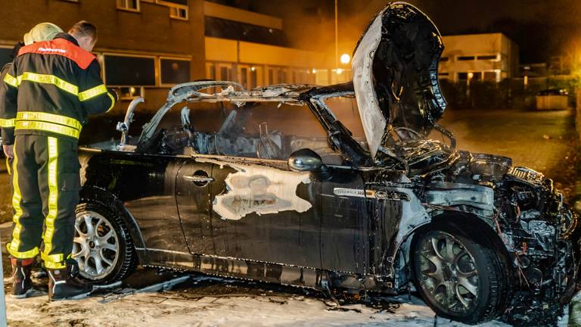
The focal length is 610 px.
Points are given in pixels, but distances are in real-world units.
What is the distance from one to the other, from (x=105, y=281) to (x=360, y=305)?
213 cm

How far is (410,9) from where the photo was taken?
4980 millimetres

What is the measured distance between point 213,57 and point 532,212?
2864 centimetres

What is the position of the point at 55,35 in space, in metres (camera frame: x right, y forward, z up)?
(-1.85, 4.77, 1.00)

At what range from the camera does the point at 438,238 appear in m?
4.01

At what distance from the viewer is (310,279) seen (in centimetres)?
430

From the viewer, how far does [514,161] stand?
1172 cm

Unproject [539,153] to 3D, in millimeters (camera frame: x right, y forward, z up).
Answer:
(5427, 13211, 223)

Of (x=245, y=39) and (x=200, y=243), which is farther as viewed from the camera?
(x=245, y=39)

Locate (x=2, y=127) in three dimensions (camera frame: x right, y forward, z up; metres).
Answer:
(-2.31, 4.86, 0.29)

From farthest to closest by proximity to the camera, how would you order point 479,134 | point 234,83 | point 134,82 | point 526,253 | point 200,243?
point 134,82 > point 479,134 > point 234,83 > point 200,243 > point 526,253

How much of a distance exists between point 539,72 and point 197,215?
200 feet

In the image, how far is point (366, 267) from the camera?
4.11m

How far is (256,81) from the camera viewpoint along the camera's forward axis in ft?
117

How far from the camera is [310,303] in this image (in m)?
4.44

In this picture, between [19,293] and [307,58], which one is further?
[307,58]

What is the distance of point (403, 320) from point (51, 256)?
8.82 feet

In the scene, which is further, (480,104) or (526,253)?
(480,104)

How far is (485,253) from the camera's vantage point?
3.80 m

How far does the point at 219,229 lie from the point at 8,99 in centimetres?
199

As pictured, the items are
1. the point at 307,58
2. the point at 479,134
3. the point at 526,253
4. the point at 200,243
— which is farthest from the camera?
the point at 307,58

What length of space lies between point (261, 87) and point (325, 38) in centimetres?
3512

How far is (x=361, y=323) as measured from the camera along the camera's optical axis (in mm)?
4023
